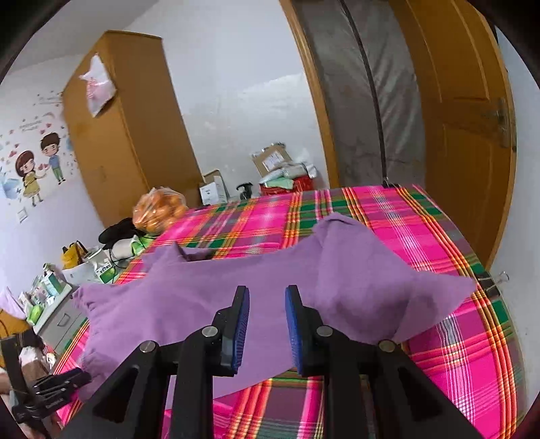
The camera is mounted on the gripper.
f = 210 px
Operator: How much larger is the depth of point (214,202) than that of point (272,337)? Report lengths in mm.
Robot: Roughly 1257 millimeters.
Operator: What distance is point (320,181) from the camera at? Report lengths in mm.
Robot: The camera is 1330 millimeters from point (320,181).
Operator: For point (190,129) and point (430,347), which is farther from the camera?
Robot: Looks like point (190,129).
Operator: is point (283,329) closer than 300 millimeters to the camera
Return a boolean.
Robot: True
